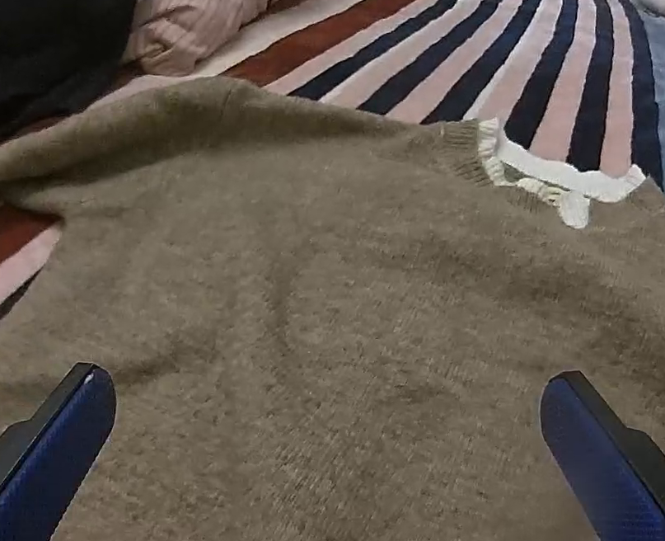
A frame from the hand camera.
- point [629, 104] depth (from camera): 48.0 cm.
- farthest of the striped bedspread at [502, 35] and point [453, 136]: The striped bedspread at [502, 35].
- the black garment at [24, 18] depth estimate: 42.3 cm.
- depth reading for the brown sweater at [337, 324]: 25.4 cm.
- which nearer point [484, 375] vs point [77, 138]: Point [484, 375].
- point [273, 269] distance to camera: 28.3 cm.
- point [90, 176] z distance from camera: 34.5 cm.
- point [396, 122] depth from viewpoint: 38.8 cm.
